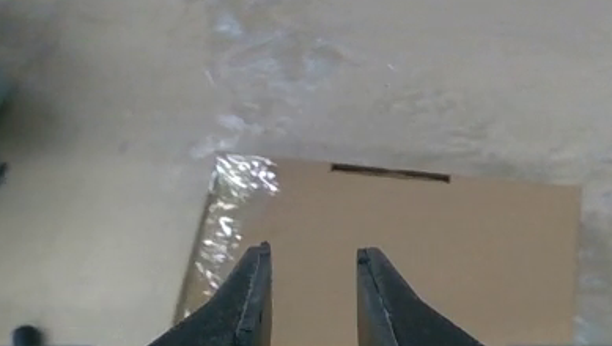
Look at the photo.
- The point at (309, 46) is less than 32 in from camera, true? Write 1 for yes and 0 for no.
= 1
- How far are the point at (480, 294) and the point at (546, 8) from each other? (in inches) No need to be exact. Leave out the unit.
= 8
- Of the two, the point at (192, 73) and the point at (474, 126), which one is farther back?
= point at (192, 73)
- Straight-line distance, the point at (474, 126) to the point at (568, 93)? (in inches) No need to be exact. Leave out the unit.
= 2
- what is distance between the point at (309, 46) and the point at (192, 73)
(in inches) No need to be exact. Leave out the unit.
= 3
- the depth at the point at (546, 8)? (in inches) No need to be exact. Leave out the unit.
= 16
